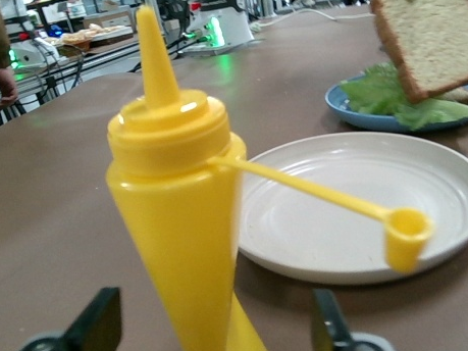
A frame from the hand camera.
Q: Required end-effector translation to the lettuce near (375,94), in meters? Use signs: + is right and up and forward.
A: 0.162, 0.100, 0.295
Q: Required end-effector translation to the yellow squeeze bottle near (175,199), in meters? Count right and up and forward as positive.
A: -0.009, 0.055, -0.048
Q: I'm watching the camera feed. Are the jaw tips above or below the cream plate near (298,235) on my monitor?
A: below
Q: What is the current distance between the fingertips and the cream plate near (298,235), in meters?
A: 0.131
